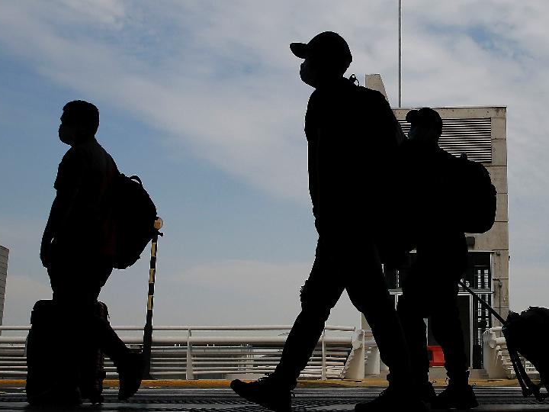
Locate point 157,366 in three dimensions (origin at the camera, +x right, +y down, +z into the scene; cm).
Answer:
(-207, 284, 1429)

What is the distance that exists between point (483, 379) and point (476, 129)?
29.5m

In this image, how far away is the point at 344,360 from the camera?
13522 mm

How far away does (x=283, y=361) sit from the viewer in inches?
144

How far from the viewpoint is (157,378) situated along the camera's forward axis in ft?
47.8

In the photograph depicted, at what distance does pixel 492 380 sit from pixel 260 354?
4185 mm

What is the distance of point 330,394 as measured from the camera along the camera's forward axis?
7132 millimetres

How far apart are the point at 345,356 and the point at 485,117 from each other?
102 feet

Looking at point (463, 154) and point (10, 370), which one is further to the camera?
point (10, 370)

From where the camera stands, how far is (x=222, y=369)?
1327cm

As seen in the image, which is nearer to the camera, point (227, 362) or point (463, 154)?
point (463, 154)

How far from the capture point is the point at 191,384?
35.4ft

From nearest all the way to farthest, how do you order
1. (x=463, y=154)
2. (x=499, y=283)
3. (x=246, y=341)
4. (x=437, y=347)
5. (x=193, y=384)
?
(x=463, y=154)
(x=193, y=384)
(x=246, y=341)
(x=437, y=347)
(x=499, y=283)

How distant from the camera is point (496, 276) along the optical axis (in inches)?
1494

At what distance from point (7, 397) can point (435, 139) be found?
12.2ft

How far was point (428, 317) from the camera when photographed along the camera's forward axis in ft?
15.2

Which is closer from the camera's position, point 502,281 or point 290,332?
point 290,332

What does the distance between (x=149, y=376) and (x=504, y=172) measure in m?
31.3

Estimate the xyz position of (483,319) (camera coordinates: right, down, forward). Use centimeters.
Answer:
(923, 501, 3527)

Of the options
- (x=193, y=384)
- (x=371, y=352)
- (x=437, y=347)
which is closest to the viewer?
(x=193, y=384)

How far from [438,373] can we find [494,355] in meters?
7.98

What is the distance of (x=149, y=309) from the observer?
1588 cm

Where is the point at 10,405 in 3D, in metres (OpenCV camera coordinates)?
(-1.49, 1.13, 4.60)
